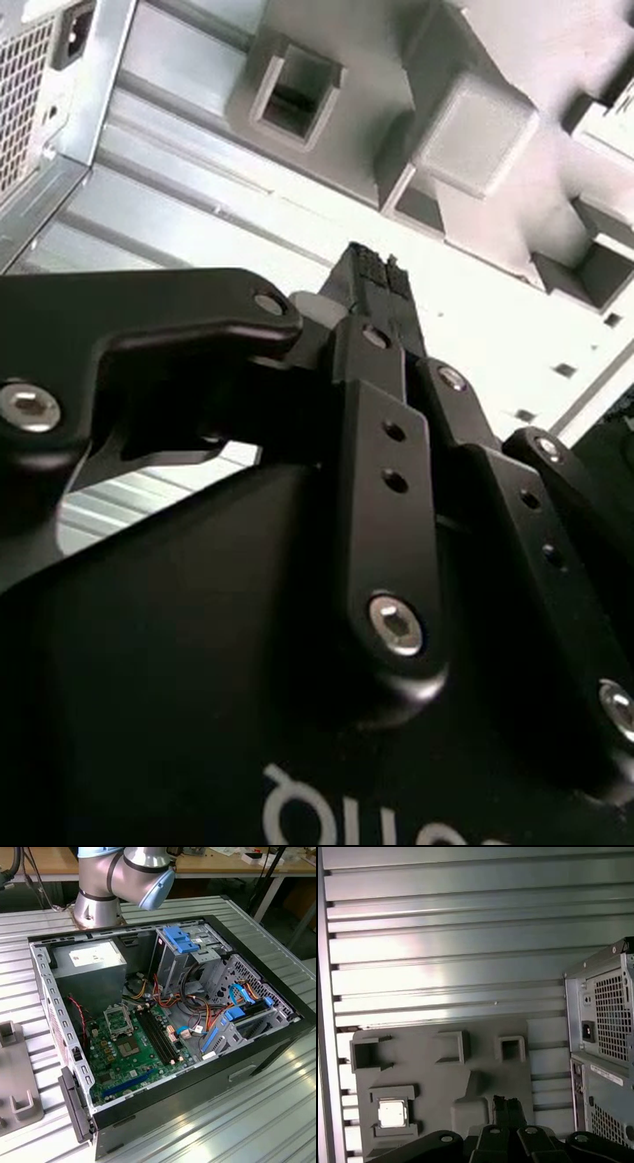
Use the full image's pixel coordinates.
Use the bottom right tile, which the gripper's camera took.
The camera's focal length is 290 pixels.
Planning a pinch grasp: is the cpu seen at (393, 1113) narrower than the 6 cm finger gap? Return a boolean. True
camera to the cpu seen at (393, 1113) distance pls Close to 35.2 cm.
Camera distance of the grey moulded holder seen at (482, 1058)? Looks like 36.8 cm.
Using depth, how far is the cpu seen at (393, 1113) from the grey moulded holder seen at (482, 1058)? That's roughly 12.5 cm.
